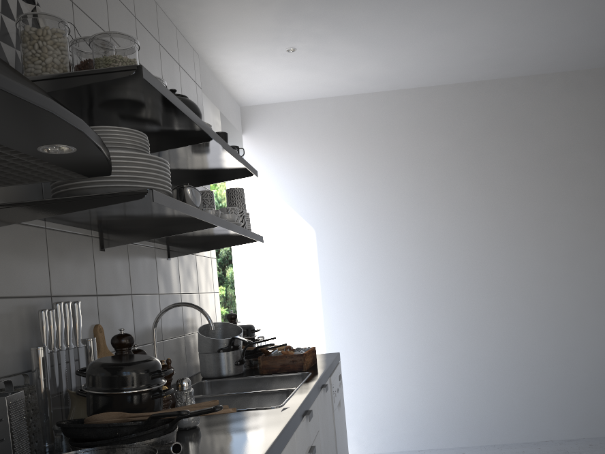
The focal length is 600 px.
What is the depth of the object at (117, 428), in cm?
135.1
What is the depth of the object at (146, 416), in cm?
135.4
